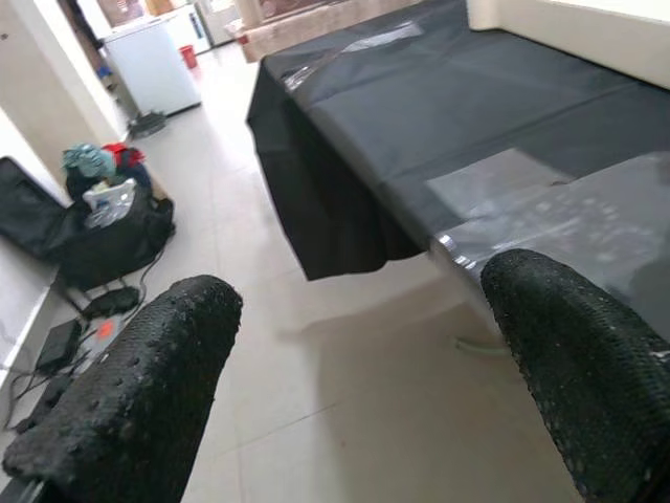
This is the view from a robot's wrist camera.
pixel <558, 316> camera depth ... 7.6 cm
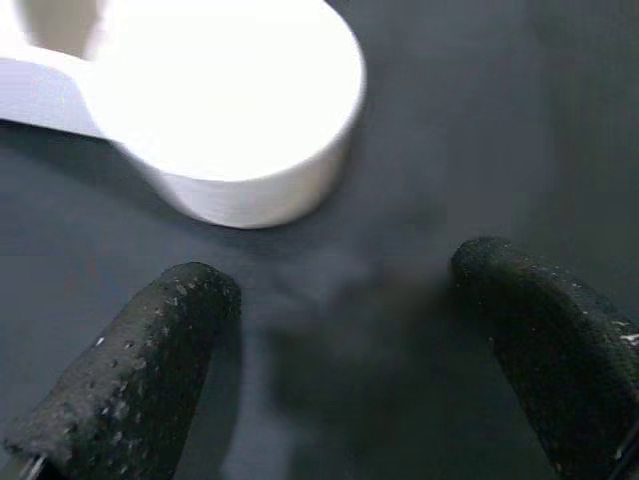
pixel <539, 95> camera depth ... 14.5 cm
